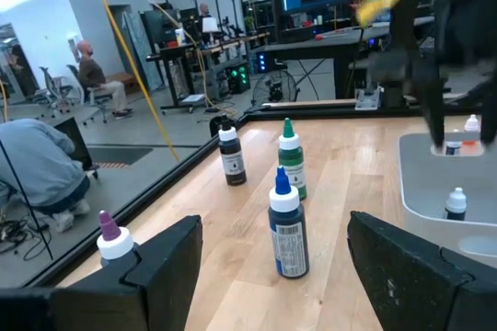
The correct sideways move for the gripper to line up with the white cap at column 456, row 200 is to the right.
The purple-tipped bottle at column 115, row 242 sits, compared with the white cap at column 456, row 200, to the left in the photo.
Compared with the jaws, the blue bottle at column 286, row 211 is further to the right in the image.
